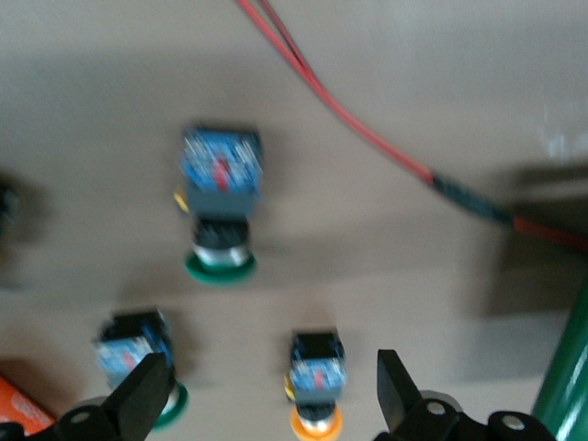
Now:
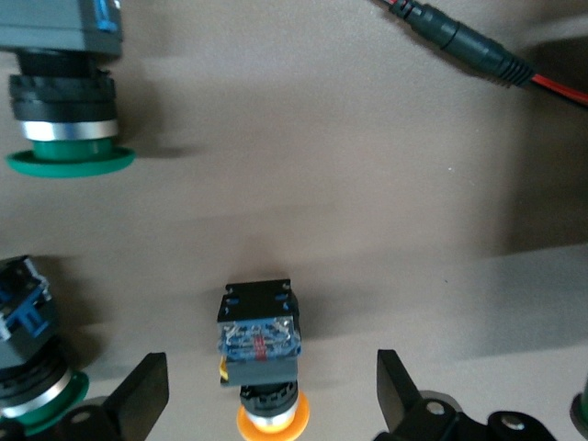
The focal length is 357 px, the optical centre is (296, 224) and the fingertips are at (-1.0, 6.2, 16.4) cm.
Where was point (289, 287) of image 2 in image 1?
[338, 337]
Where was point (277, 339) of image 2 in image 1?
[331, 374]
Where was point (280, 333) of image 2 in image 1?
[333, 369]
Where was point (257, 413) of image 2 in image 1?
[306, 417]
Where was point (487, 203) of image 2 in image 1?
[475, 288]
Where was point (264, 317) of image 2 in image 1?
[322, 357]
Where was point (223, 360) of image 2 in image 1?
[289, 383]
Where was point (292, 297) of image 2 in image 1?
[340, 345]
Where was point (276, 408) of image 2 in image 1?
[319, 415]
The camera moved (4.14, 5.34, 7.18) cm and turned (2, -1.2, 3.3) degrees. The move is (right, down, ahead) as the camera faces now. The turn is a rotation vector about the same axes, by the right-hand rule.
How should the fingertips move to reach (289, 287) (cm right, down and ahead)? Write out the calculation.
Match in image 1: (338, 337)
Lens distortion: small
Corrected for the turn = (338, 337) rotated by (-2, 1.2, -3.3) degrees = (353, 348)
Shift in x = 353 - 289 = 64 px
Pixels from centre = 353 - 296 = 57 px
Depth = (focal length * move right - pixels from centre * move ahead) / shift = (357 * 4.14 - 57 * 7.18) / 64 = (1477.98 - 409.26) / 64 = 1068.72 / 64 = 16.7 cm
Right of the camera = (x - centre x) * depth / focal length = (289 - 296) * 16.7 / 357 = -0.3 cm
Down from the camera = (y - centre y) * depth / focal length = (287 - 224) * 16.7 / 357 = 2.9 cm
From the fingertips = (right, down, depth) - fingertips = (-0.3, 2.9, 16.7) - (-1.0, 6.2, 16.4) = (0.7, -3.3, 0.3) cm
Would the fingertips close on that exact spot? no
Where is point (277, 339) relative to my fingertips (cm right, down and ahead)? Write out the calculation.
Match in image 1: (331, 374)
Lens distortion: small
Corrected for the turn = (331, 374) rotated by (-2, 1.2, -3.3) degrees = (348, 387)
Shift in x = 348 - 277 = 71 px
Pixels from centre = 348 - 296 = 52 px
Depth = (focal length * move right - pixels from centre * move ahead) / shift = (357 * 4.14 - 52 * 7.18) / 71 = (1477.98 - 373.36) / 71 = 1104.62 / 71 = 15.6 cm
Right of the camera = (x - centre x) * depth / focal length = (277 - 296) * 15.6 / 357 = -0.8 cm
Down from the camera = (y - centre y) * depth / focal length = (339 - 224) * 15.6 / 357 = 5.0 cm
From the fingertips = (right, down, depth) - fingertips = (-0.8, 5.0, 15.6) - (-1.0, 6.2, 16.4) = (0.2, -1.2, -0.8) cm
Would the fingertips close on that exact spot? maybe
